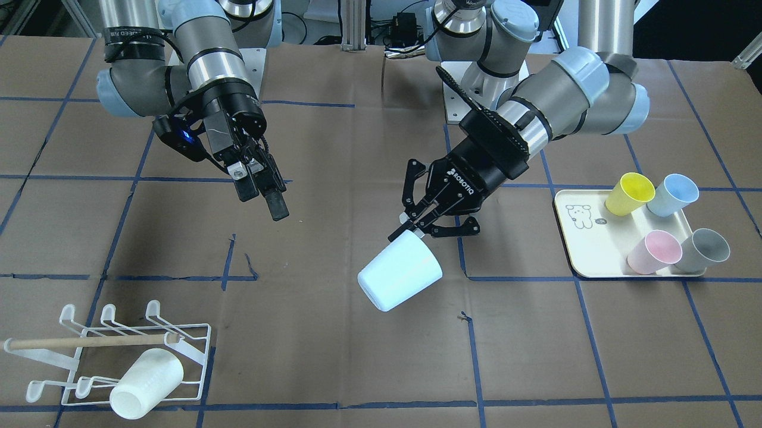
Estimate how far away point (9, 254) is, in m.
0.838
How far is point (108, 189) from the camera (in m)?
0.931
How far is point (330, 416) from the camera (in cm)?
72.1
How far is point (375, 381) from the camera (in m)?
0.755
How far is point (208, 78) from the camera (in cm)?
52.3
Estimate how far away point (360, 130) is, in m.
1.051
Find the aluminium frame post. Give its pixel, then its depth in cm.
(353, 12), 109.2 cm
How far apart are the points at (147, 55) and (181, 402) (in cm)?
57.4
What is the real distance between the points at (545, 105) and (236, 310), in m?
0.653
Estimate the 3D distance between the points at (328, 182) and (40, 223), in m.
0.614
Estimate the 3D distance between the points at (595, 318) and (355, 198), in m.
0.560
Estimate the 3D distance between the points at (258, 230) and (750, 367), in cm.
101.9
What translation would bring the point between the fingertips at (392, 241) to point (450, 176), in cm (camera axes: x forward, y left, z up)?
-0.7, -7.3, 8.1
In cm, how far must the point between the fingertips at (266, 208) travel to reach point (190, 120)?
16.7
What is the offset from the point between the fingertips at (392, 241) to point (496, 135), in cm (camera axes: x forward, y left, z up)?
-8.4, -10.9, 11.8
